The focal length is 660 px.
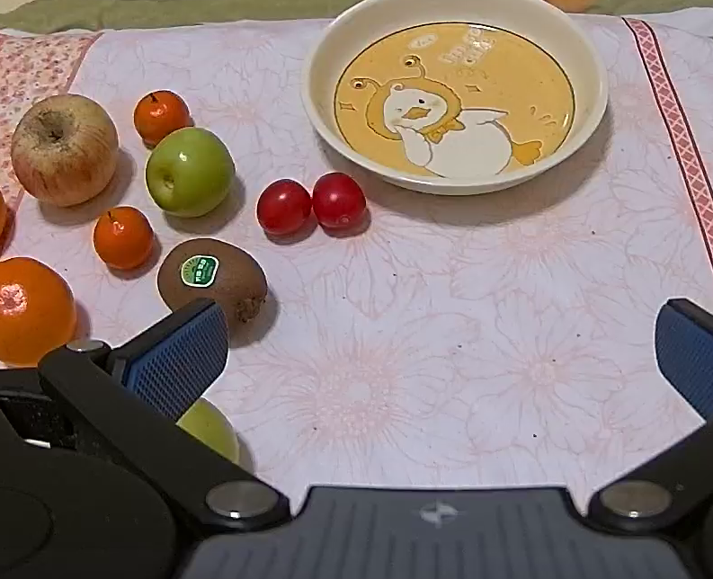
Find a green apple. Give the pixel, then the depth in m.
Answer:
(189,171), 0.376 m

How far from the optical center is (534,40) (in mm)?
450

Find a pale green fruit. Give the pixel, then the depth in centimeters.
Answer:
[211, 425], 29.6 centimeters

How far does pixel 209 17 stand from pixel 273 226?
54.9 cm

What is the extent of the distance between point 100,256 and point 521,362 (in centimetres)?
24.8

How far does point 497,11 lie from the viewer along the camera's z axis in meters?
0.459

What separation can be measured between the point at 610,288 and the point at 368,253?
13.9 cm

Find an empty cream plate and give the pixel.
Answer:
(328, 124)

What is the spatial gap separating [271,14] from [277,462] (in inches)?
25.07

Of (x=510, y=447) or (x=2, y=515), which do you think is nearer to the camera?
(x=2, y=515)

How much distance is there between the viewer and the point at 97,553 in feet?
0.178

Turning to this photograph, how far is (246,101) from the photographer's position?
460mm

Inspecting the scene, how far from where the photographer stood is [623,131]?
413mm

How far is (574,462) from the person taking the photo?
1.015 ft

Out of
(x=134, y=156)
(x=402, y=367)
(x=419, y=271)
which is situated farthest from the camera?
(x=134, y=156)

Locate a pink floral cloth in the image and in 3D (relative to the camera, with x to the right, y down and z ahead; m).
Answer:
(472, 313), at (0.062, 0.013, 0.359)

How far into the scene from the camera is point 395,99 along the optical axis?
44.0cm

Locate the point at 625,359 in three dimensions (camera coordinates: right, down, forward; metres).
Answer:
(0.139, 0.041, 0.333)

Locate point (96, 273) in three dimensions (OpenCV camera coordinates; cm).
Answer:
(-16.1, -0.4, 39.6)

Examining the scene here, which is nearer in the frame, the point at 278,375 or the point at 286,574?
the point at 286,574

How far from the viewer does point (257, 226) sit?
0.404m

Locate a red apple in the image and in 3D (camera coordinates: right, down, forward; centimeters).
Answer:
[65,151], at (-18.0, -7.6, 37.9)

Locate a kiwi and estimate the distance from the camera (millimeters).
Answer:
(211, 281), 341 millimeters
